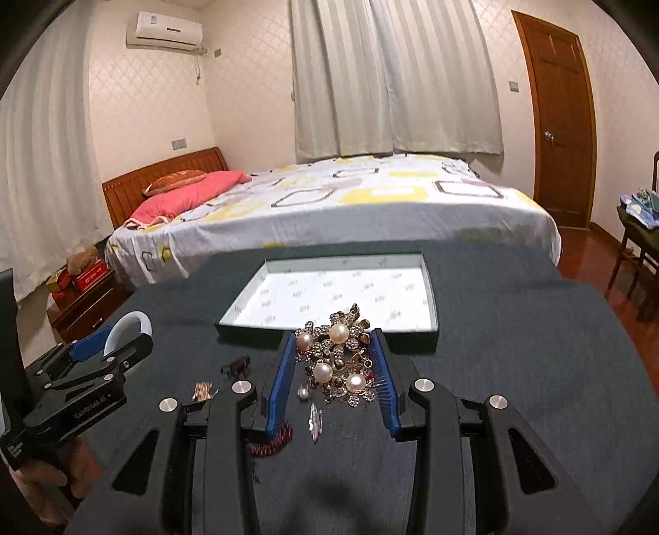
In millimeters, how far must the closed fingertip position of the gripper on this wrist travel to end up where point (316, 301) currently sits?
300

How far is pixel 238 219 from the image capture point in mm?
780

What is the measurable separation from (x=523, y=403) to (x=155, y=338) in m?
0.600

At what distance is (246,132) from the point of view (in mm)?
1971

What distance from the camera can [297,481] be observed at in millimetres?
182

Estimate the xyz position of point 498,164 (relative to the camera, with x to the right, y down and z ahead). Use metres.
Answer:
(1.338, -0.906, 1.582)

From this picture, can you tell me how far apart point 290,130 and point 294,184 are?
3.675 ft

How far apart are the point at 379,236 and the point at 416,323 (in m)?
0.349

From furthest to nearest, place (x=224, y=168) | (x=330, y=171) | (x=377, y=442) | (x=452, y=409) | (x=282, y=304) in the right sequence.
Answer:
1. (x=224, y=168)
2. (x=330, y=171)
3. (x=282, y=304)
4. (x=377, y=442)
5. (x=452, y=409)

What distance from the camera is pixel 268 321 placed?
1.318 feet

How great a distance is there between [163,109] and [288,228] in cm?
191.3

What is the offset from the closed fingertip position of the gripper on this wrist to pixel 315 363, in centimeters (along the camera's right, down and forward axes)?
(-0.9, 0.5, -1.3)

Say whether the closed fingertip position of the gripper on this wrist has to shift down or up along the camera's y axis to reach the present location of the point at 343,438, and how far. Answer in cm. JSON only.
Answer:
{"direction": "down", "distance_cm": 12.9}

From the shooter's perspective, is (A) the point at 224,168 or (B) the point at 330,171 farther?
(A) the point at 224,168

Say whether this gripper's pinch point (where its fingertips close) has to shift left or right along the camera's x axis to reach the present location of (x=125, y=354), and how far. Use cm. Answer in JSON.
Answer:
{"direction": "left", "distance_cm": 15.4}

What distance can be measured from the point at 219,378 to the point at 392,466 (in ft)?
0.823

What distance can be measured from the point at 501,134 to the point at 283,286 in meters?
2.018

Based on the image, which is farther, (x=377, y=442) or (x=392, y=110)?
(x=392, y=110)

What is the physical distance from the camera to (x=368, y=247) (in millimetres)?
616

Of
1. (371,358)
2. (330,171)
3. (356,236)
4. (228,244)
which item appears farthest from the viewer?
(330,171)

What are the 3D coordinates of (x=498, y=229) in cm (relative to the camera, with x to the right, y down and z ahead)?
(43.1, -12.2, 54.7)

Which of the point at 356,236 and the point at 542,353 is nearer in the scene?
the point at 542,353

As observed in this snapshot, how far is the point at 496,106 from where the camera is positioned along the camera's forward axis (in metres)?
1.296

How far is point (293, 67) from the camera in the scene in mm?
1568

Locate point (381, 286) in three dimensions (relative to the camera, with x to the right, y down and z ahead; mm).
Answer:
(84, 18, 437)

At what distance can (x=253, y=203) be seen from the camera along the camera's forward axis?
0.952m

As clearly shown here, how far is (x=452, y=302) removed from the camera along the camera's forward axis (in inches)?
14.54
